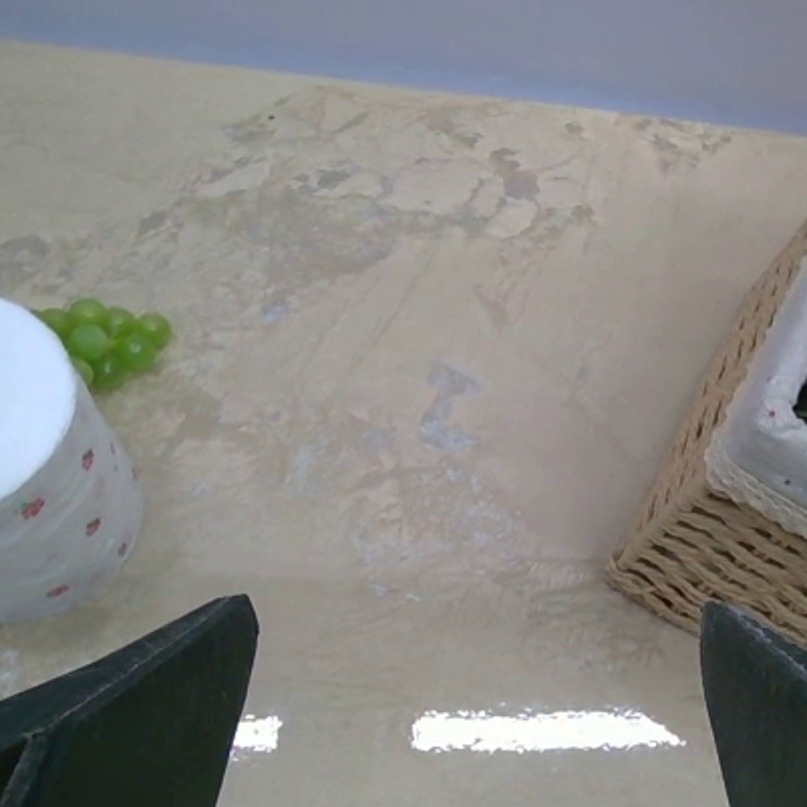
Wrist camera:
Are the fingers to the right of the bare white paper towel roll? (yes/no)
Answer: yes
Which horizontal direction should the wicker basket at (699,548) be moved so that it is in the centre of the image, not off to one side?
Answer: left
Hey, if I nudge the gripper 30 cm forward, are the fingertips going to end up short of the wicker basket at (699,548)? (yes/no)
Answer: no
